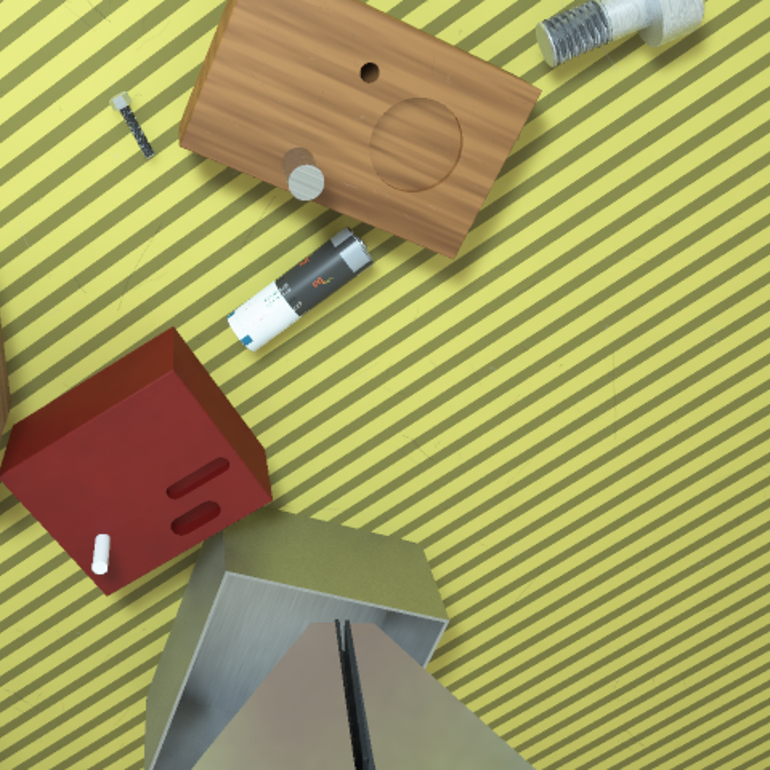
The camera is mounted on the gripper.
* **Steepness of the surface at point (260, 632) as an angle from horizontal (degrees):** 0
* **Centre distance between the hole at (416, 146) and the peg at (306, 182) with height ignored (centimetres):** 5
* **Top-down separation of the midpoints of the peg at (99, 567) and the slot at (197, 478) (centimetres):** 5
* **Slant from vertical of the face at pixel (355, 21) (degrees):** 90
